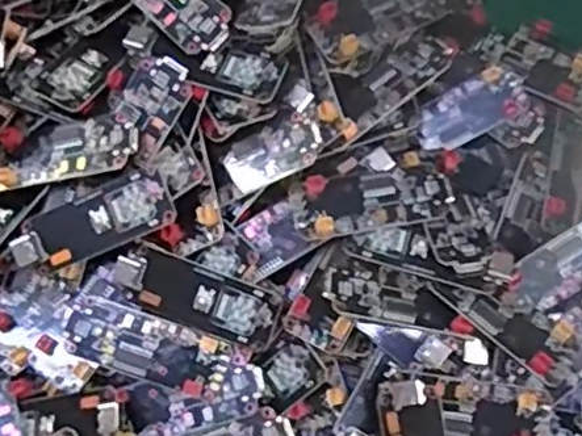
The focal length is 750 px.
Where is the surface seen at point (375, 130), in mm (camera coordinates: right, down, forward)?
(27, -28, 243)

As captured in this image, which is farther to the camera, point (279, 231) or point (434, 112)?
point (434, 112)

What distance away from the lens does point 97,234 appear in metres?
0.23

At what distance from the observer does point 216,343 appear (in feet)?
0.76

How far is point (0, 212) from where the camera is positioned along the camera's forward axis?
244 millimetres

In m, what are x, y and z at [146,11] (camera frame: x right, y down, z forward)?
(-0.047, -0.067, 0.245)

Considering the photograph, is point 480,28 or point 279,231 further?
point 480,28

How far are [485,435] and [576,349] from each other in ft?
0.12

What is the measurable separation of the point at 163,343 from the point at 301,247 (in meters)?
0.05

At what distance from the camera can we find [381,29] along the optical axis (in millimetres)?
249

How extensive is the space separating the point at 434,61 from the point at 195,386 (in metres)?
0.13

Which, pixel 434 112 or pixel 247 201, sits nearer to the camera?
pixel 247 201

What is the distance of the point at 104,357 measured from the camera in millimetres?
228

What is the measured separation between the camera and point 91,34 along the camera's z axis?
251 millimetres

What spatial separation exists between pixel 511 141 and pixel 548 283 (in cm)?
5.3

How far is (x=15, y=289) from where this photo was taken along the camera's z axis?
245 mm

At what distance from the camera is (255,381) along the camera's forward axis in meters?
0.23

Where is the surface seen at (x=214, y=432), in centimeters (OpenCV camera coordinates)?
(-2.3, 6.5, 22.9)

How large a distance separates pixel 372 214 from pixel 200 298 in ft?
0.19

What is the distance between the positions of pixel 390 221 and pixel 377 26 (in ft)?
0.22

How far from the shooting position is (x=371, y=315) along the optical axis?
0.22m
